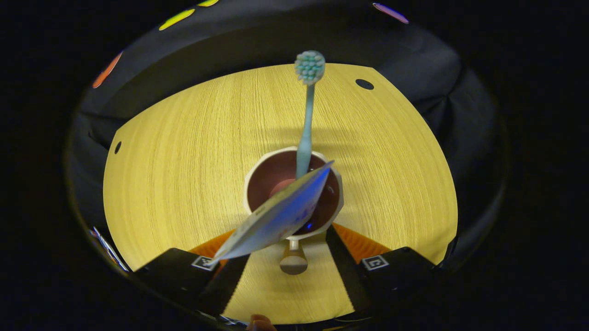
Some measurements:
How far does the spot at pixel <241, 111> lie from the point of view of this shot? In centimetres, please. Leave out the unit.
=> 27.3
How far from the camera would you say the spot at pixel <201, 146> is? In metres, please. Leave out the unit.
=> 0.247
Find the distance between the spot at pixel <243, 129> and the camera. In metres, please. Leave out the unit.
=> 0.257
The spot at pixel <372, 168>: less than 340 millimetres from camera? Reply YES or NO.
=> YES
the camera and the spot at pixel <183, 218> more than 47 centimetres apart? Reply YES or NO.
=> NO
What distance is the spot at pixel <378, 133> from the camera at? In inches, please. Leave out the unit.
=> 10.3
